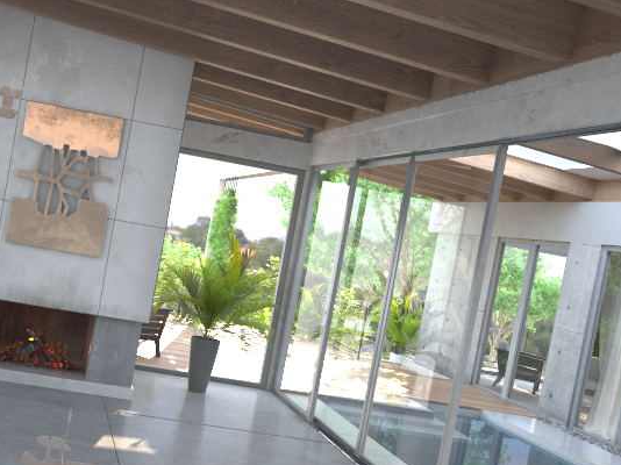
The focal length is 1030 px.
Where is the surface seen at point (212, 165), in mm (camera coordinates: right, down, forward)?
(-1165, -791, 12200)

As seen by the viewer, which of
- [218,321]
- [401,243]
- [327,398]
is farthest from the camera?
[218,321]

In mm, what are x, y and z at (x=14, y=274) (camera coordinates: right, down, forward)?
(-2817, 401, 9603)

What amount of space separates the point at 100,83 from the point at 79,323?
3.29 metres

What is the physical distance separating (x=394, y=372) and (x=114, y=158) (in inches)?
133

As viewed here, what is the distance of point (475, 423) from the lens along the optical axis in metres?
13.4

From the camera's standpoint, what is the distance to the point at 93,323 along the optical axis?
1028 centimetres

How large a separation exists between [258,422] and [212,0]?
15.0 feet

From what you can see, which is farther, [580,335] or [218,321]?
[580,335]

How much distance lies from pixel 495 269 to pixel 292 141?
6.06 m

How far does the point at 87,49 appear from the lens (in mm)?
9715

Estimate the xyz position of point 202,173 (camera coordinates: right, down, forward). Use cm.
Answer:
(-127, -69, 1217)

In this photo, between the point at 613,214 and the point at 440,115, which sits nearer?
the point at 440,115

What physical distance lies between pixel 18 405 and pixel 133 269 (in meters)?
1.87

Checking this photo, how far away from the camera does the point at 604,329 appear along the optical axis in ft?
45.4

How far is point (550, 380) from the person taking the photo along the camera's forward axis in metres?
14.7

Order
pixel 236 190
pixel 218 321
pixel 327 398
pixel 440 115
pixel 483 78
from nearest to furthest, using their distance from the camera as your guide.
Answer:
1. pixel 483 78
2. pixel 440 115
3. pixel 327 398
4. pixel 218 321
5. pixel 236 190

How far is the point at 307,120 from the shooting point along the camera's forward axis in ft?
39.0

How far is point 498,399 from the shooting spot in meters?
15.8

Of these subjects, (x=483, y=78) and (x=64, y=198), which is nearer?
(x=483, y=78)

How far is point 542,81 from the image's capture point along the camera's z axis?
6.70 m

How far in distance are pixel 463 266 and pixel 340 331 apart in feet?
9.52

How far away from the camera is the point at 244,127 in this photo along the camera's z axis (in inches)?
482
